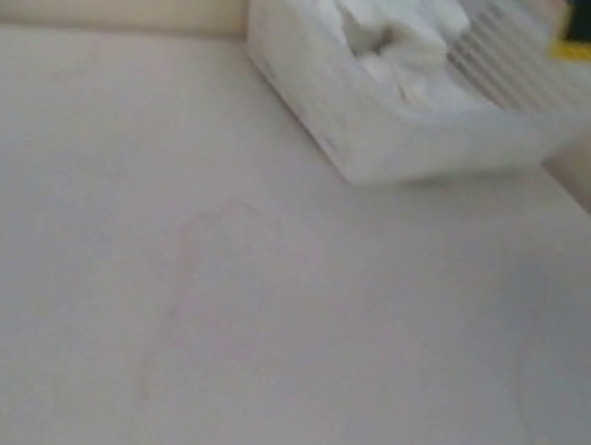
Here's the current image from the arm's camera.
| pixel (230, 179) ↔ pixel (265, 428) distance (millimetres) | 218 |
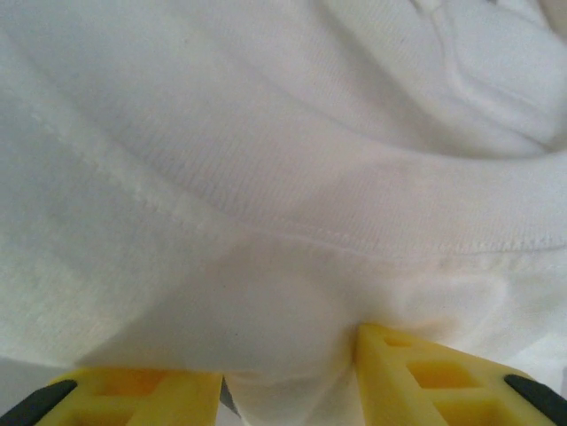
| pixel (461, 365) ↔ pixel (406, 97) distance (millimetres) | 96 |
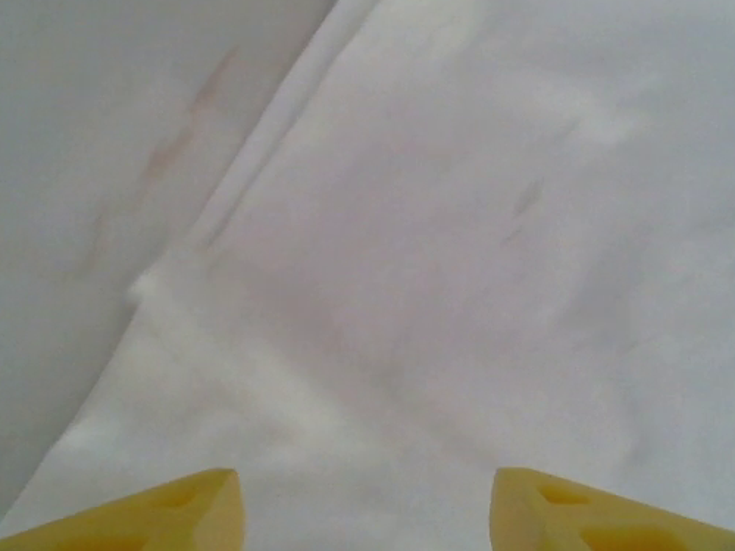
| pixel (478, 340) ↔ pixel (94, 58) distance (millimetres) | 147 |
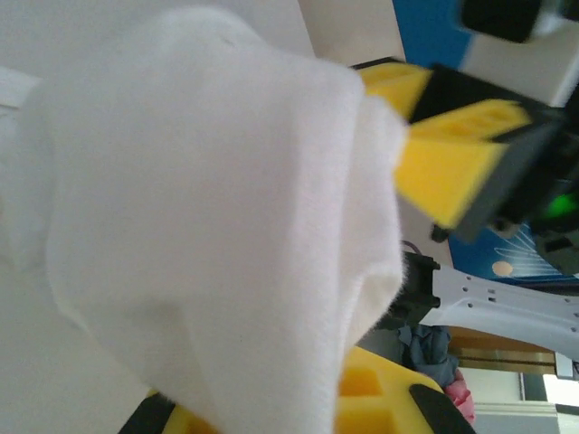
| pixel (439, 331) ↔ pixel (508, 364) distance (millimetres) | 443 |
